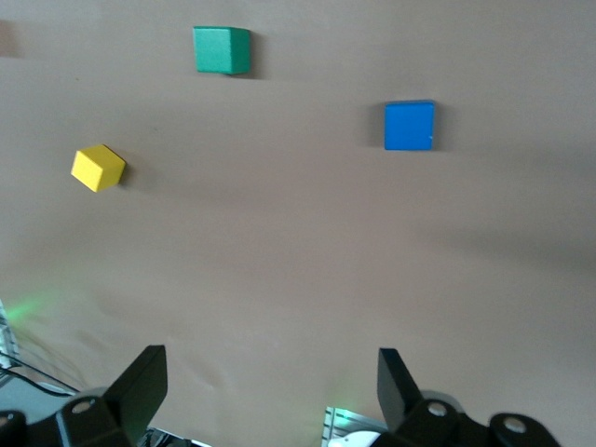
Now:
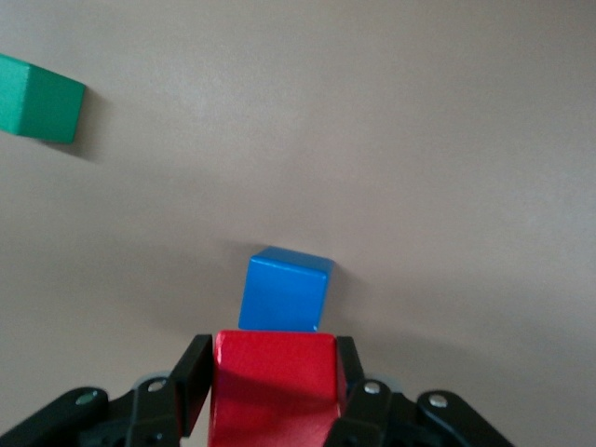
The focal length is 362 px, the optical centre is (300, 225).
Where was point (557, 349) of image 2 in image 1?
out of view
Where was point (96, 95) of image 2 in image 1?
[257, 34]
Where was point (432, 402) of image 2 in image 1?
on the gripper
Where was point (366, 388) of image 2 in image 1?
on the gripper
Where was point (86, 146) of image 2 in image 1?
[258, 70]
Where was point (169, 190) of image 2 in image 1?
[317, 83]
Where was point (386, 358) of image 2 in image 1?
[477, 153]
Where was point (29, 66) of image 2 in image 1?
[228, 29]
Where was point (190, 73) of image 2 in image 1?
[315, 0]
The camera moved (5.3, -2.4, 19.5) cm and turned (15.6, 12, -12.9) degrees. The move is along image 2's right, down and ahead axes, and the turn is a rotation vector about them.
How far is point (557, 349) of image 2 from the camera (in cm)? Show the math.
Same point in image 1: out of view, so can't triangulate
Depth: about 24.6 cm
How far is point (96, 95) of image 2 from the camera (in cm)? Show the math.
Same point in image 1: (257, 34)
Lens distortion: small
With the camera's turn undone = (257, 34) rotated by (-15.6, -12, 12.9) degrees = (217, 130)
Shift in x = 217 - 96 = 121 px
Pixels from centre = 217 - 300 = -83 px
Depth = (focal length * move right - pixels from centre * move ahead) / shift = (362 * 5.3 - (-83) * 19.5) / 121 = (1918.6 - (-1618.5)) / 121 = 3537.1 / 121 = 29.2 cm
